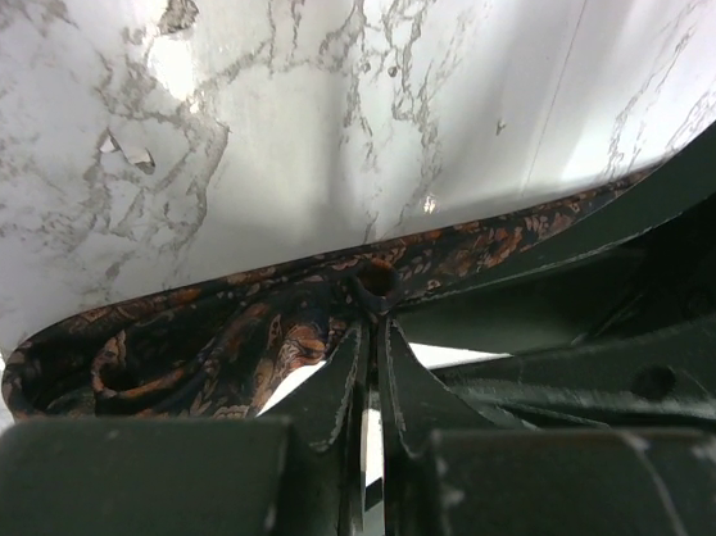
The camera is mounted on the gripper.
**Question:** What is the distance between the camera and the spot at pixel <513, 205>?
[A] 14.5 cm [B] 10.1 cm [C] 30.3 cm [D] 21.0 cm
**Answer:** [D]

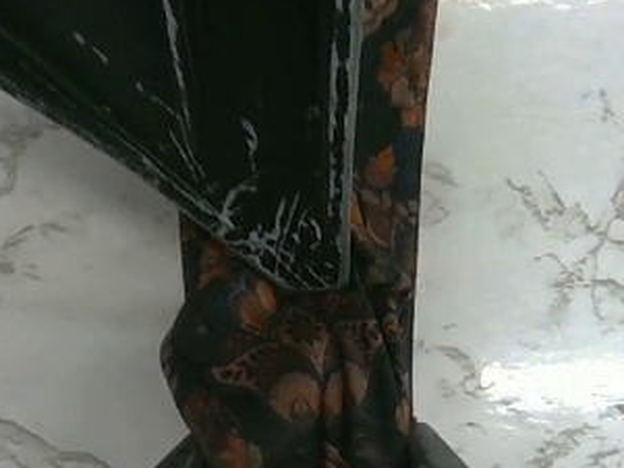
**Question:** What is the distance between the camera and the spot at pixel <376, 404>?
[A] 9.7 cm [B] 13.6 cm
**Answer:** [B]

